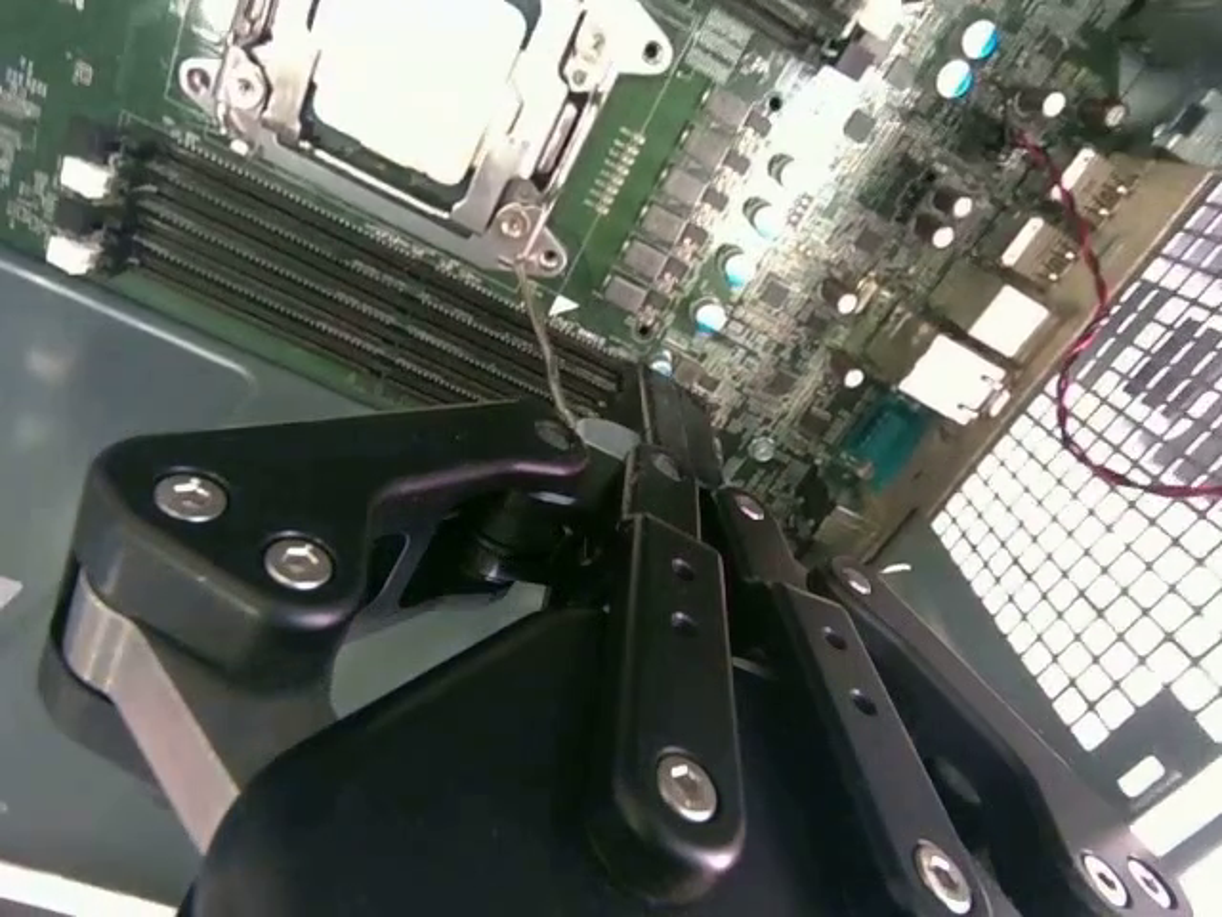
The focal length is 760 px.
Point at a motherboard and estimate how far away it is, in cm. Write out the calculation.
Location: (783, 205)
Opposite edges: (77, 277), (1127, 277)
Size in the image = 1127 − 77 = 1050 px
Real size ≈ 26.9 cm
Depth = focal length × real size ÷ size in the image = 760 × 26.9 ÷ 1050 = 19.5 cm
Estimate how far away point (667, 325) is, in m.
0.215
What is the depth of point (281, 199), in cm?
19.6
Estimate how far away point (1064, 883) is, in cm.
7.6
